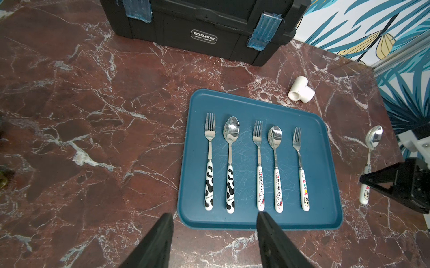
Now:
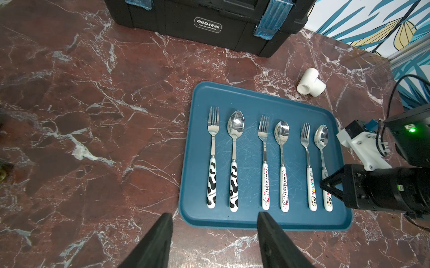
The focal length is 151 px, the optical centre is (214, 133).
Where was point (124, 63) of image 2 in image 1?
[123, 71]
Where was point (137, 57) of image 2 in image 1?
[137, 66]
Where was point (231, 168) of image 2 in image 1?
[228, 172]
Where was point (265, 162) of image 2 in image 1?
[260, 165]
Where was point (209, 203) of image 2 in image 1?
[207, 205]
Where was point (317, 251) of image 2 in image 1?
[311, 249]
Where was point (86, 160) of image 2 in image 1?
[86, 166]
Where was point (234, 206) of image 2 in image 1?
[230, 207]
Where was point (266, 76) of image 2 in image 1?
[259, 83]
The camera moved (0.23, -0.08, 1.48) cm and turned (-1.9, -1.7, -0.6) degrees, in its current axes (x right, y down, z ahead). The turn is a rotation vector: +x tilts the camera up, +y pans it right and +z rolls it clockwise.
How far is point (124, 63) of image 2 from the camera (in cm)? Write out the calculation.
In image 1: (123, 71)
Lens distortion: small
Corrected for the turn = (123, 71) rotated by (1.9, 1.7, 0.6) degrees = (128, 65)
Disparity in x = 128 - 124 = 4 px, too small to triangulate
Estimated depth ≈ 31.0 cm
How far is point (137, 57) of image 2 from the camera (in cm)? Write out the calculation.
In image 1: (137, 66)
Lens distortion: small, but non-square pixels can throw off triangulation
Estimated depth ≈ 32.1 cm
